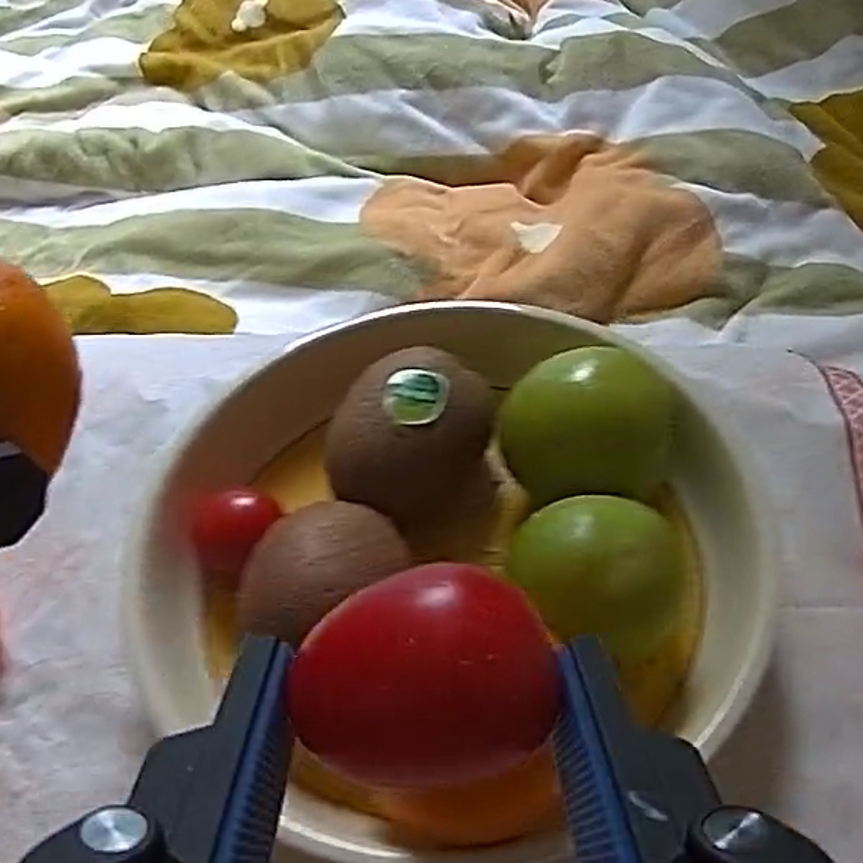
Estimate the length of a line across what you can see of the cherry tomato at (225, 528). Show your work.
Actual size ≈ 2.9 cm
Edges: (200, 567), (251, 490)
Apparent size = √((251 − 200)² + (567 − 490)²) = 92 px
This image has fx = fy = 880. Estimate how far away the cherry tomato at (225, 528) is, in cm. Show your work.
Distance from the camera = focal length × actual size / apparent size = 880 × 2.9 / 92 = 27.7 cm
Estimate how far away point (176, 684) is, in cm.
24.0
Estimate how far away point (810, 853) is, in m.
0.072
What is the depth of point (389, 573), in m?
0.242
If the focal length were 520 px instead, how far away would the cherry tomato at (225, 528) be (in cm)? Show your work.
Distance from the camera = focal length × actual size / apparent size = 520 × 2.9 / 92 = 16.4 cm
